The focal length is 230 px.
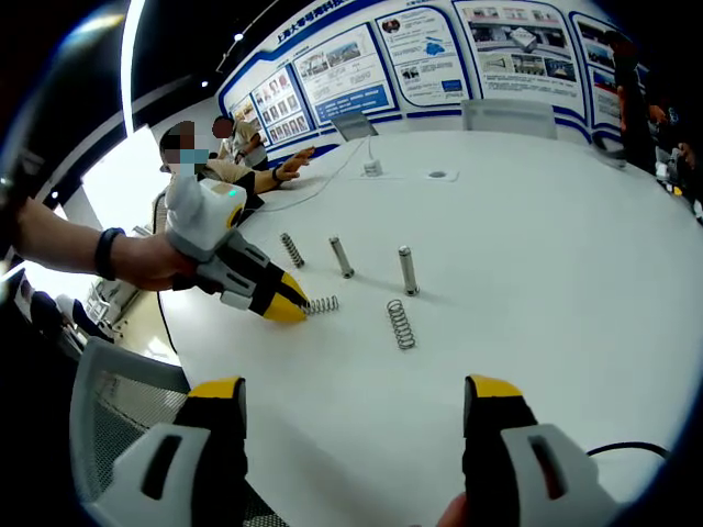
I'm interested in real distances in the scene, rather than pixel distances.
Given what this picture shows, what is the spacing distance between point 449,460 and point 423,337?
11.5 cm

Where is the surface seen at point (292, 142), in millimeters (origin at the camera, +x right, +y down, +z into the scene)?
(-931, -1915, 2934)

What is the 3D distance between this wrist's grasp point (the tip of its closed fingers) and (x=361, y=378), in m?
0.071

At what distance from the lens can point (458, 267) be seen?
0.251m

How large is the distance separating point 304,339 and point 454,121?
2213 millimetres

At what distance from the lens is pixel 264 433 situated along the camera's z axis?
0.165m

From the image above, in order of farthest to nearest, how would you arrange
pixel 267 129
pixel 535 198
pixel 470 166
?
pixel 267 129, pixel 470 166, pixel 535 198

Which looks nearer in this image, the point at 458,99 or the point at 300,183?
the point at 300,183

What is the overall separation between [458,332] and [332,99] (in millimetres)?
2823

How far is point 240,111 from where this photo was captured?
295.4 cm

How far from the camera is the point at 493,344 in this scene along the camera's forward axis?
6.70 inches

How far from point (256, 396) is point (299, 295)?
12.7 cm

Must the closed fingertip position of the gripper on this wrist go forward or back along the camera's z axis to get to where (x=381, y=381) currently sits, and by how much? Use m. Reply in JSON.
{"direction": "forward", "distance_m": 0.055}

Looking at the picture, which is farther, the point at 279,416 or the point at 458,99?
the point at 458,99

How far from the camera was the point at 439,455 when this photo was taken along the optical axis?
11.9cm

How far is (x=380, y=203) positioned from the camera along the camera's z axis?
1.397 feet

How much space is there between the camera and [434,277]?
0.251 m

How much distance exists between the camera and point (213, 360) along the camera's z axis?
0.250 metres

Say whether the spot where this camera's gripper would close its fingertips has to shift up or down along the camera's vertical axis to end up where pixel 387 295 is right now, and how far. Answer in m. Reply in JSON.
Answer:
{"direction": "up", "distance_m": 0.035}

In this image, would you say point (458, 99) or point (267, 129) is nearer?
point (458, 99)

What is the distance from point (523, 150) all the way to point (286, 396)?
801mm

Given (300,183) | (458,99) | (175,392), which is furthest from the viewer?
(458,99)

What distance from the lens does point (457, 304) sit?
215mm

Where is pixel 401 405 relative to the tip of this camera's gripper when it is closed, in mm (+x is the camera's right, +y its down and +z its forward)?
(32, 45, 34)

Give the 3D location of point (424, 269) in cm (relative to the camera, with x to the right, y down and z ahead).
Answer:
(8.1, -0.3, 26.5)

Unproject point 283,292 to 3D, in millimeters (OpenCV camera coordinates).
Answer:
(-84, 24, 262)

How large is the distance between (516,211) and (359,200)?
307 millimetres
